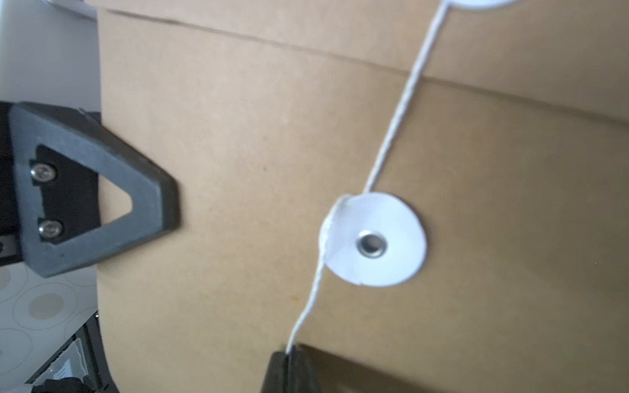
I'm checking: point 265,281 further than 200 mm from the camera?
no
Is point 134,275 at less than 160 mm from the camera?
yes
Work out how far point 329,335 is from the camera's viewpoint.
about 79 mm
Which one is farther, camera-wise: point 190,8 or point 168,354?
point 168,354
How far is point 149,10 located from point 265,281?
about 80 mm
distance from camera to point 174,165?
about 85 mm
distance from point 168,354 to point 174,165?
about 84 mm
